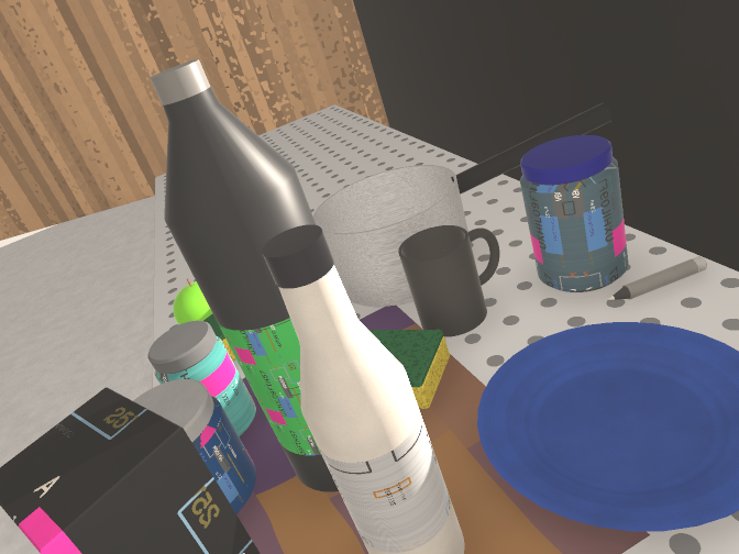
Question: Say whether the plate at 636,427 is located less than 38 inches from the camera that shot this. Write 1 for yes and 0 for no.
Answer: 1

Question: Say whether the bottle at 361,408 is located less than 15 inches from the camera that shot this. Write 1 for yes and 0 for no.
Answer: 1

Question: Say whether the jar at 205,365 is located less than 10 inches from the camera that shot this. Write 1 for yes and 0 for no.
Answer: 0

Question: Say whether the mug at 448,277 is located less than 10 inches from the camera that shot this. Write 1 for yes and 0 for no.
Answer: 0

